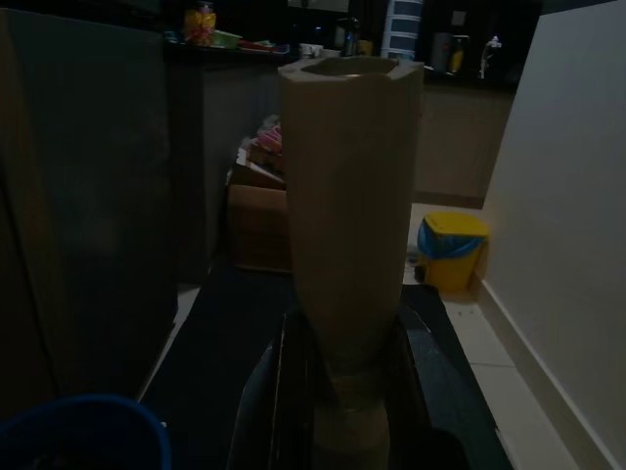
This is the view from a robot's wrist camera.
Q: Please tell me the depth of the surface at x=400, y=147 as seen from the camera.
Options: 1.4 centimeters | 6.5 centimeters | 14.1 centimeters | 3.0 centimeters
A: 6.5 centimeters
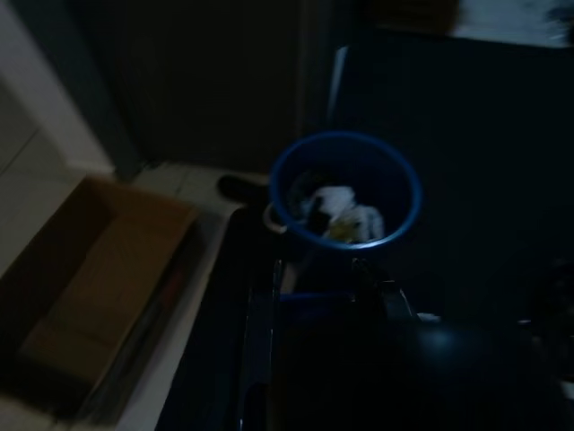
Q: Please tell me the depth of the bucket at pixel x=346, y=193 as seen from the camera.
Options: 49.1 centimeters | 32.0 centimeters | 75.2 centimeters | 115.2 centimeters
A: 75.2 centimeters
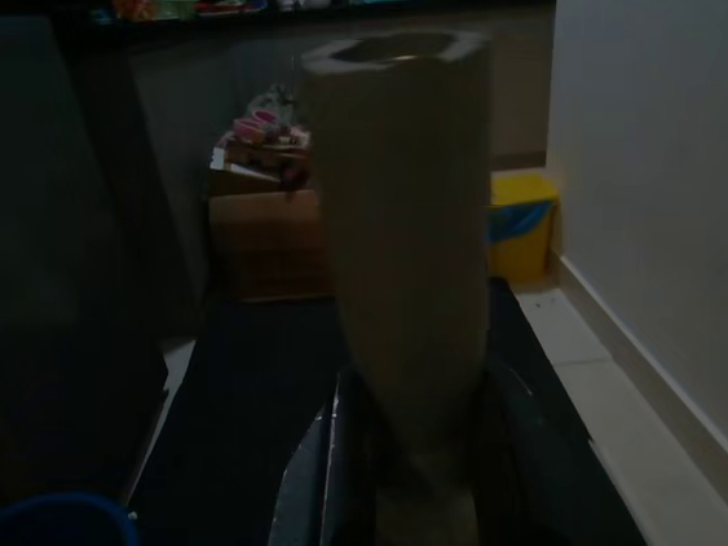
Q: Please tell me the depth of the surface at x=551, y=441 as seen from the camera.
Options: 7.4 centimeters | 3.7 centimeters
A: 7.4 centimeters
